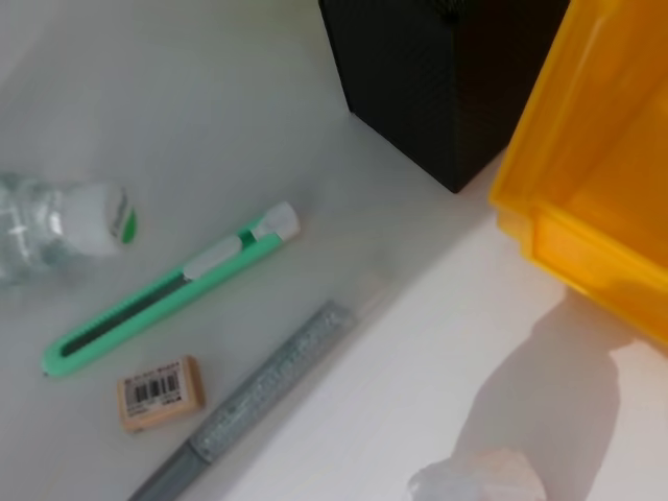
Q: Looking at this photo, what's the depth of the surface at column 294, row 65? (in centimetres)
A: 32.2 cm.
